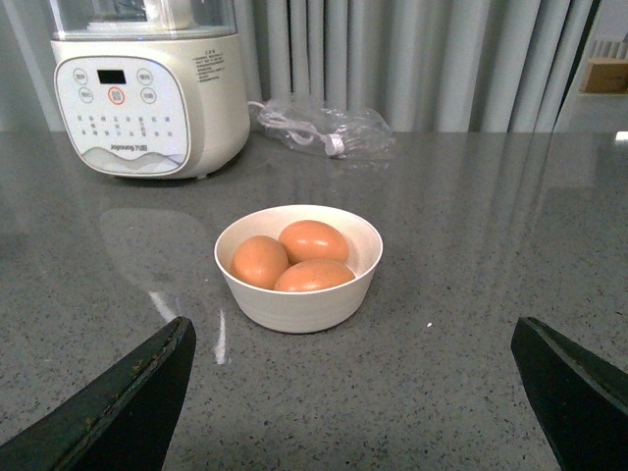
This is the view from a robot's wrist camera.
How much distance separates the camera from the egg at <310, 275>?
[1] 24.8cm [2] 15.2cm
[1]

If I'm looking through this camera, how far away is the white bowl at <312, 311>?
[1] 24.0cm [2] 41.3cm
[1]

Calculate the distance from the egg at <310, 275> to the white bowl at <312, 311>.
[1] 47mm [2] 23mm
[2]

